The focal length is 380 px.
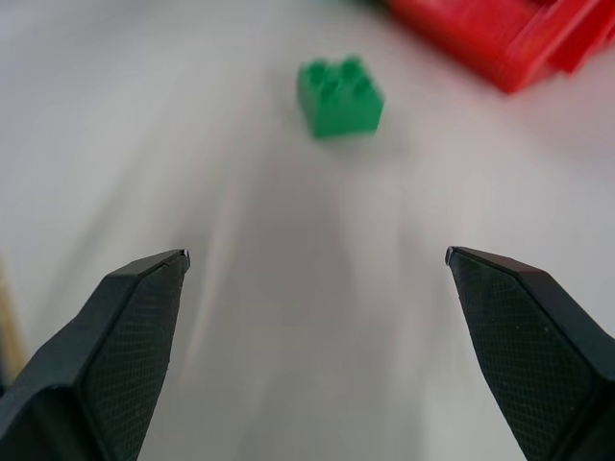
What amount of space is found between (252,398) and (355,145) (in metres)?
0.118

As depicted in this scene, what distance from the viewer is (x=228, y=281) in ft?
0.435

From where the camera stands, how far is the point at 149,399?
7.4 cm

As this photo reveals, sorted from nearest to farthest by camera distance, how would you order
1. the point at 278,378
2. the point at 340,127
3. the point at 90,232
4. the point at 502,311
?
the point at 502,311 < the point at 278,378 < the point at 90,232 < the point at 340,127

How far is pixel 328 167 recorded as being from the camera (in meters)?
0.168

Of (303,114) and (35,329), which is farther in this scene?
(303,114)

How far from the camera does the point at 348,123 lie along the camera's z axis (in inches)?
6.94

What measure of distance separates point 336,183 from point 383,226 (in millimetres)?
28

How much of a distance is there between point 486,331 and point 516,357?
1.2cm

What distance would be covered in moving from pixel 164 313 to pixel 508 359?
0.239 feet

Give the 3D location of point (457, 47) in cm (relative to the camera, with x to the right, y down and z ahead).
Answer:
(8.4, -9.8, 20.4)

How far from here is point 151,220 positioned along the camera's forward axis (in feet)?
0.478

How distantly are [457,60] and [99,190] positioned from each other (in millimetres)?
199

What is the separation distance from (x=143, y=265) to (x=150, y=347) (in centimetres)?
1.7

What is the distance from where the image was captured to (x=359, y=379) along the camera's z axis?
11.5cm

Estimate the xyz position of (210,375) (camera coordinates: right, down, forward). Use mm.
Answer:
(-27, 43, 111)

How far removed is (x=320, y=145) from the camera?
17.6cm

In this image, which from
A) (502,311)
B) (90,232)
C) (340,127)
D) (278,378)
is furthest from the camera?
(340,127)

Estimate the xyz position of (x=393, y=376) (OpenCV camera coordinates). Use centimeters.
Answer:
(2.8, 4.5, 11.6)

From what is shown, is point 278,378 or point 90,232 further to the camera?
point 90,232

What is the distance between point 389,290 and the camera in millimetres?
133

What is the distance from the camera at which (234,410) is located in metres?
0.106

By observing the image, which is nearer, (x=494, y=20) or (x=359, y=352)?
(x=359, y=352)
